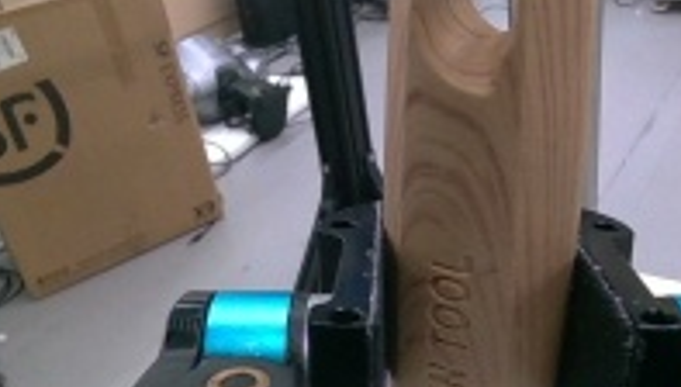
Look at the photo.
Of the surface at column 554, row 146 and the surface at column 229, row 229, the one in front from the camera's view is the surface at column 554, row 146.
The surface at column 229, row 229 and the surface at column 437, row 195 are 198 cm apart.
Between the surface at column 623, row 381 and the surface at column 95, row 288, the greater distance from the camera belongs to the surface at column 95, row 288.
